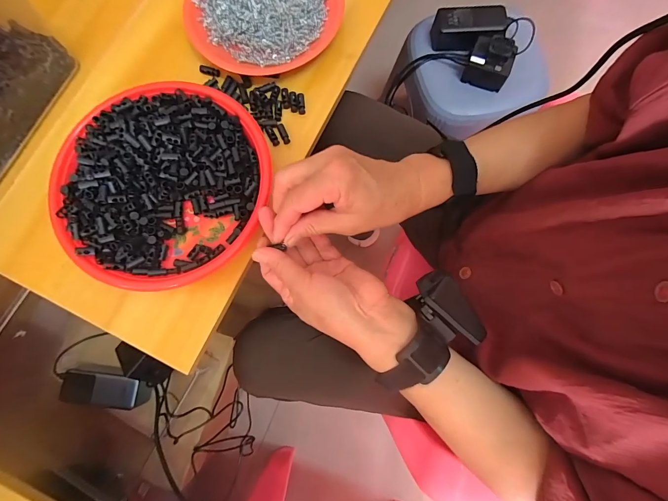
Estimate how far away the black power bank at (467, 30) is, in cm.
62.5
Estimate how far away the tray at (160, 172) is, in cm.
36.4
